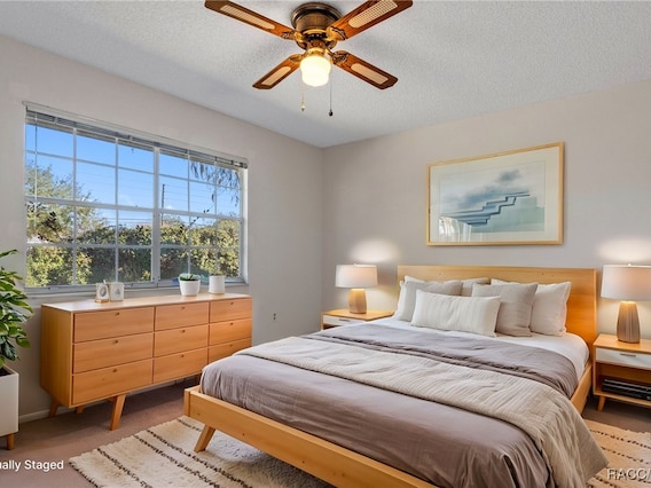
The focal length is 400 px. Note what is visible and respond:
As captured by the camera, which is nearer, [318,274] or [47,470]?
[47,470]

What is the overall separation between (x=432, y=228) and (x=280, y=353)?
8.23ft

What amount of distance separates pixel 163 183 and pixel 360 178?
2.31 meters

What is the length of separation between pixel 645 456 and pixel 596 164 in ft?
7.35

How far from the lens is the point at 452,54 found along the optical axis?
2.77m

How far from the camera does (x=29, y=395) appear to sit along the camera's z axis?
2.75 m

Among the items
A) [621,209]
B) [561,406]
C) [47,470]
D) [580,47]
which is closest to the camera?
[561,406]

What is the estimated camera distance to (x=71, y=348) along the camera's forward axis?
2488 mm

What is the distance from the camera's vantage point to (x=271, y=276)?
15.0 ft

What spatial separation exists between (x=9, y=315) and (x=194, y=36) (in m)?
2.07

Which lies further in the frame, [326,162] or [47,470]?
[326,162]

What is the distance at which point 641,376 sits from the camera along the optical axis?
10.3 feet

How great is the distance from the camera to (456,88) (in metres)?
3.36

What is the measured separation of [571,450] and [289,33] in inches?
96.2

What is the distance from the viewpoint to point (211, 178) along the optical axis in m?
4.05

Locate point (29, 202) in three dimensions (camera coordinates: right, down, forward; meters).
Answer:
(-2.10, -0.30, 2.82)

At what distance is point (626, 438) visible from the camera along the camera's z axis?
254 centimetres

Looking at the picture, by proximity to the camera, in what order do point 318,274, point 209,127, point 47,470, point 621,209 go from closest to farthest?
1. point 47,470
2. point 621,209
3. point 209,127
4. point 318,274

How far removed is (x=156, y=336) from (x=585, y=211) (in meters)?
3.65

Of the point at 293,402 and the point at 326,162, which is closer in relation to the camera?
the point at 293,402

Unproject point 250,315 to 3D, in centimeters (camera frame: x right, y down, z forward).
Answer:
(-70, 66, 370)

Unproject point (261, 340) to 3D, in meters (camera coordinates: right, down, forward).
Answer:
(-0.71, 1.08, 4.42)

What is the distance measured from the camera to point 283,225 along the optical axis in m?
4.74
